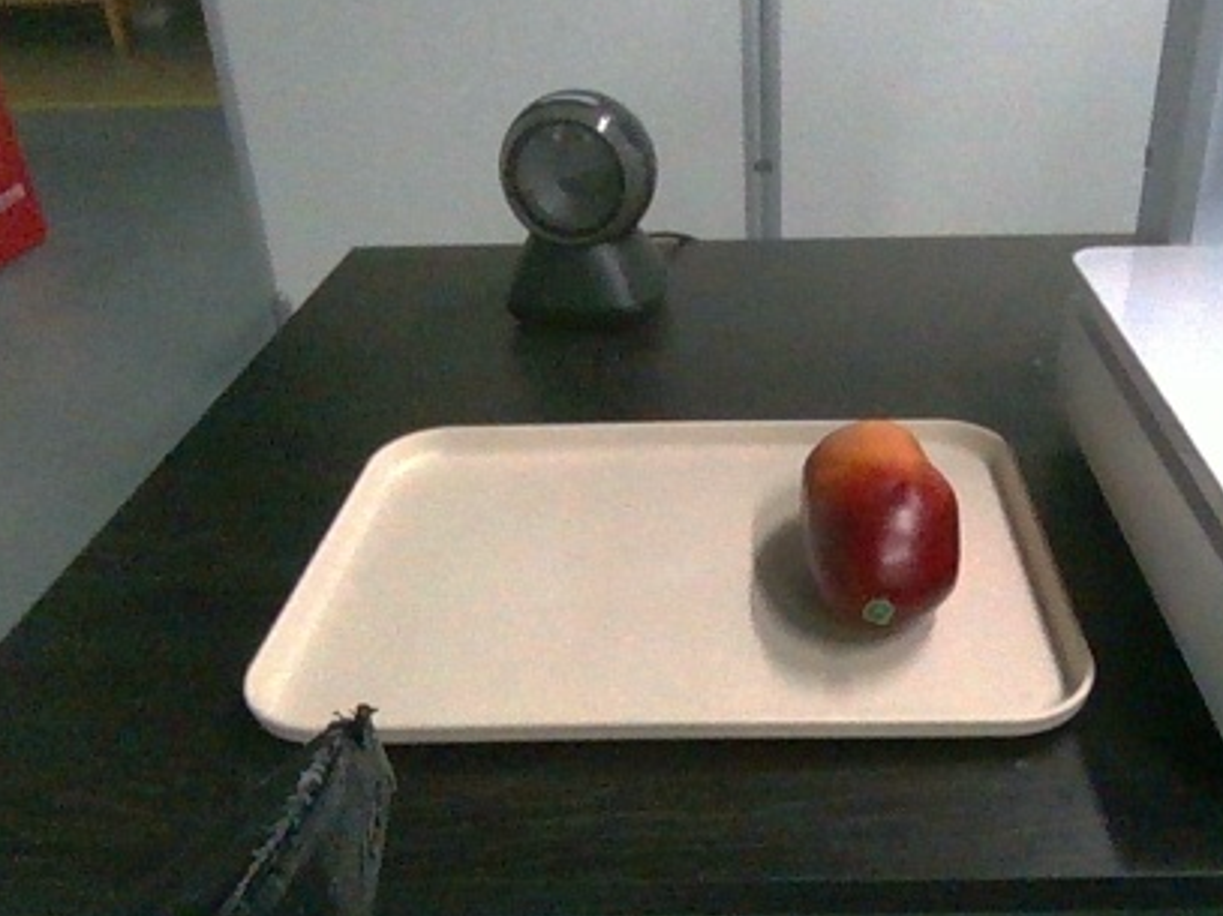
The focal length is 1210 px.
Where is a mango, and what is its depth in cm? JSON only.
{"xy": [884, 521], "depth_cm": 44.1}
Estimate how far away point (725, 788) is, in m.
0.40
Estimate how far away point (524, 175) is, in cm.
71.8
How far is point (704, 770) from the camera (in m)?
0.41
